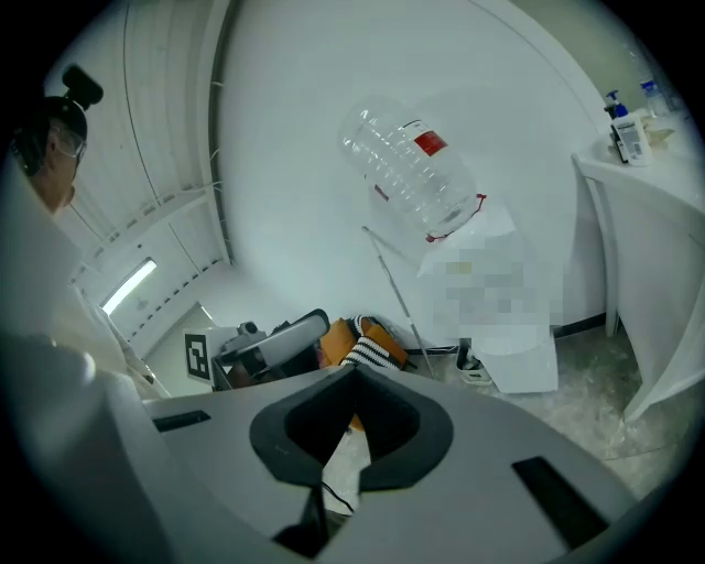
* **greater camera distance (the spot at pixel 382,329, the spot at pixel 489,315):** The spot at pixel 382,329.
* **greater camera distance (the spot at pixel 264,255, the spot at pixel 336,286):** The spot at pixel 264,255.
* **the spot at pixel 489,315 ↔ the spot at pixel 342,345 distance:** 3.4 feet.
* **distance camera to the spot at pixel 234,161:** 3.6 feet.
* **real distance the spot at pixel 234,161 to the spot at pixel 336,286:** 4.8 feet.
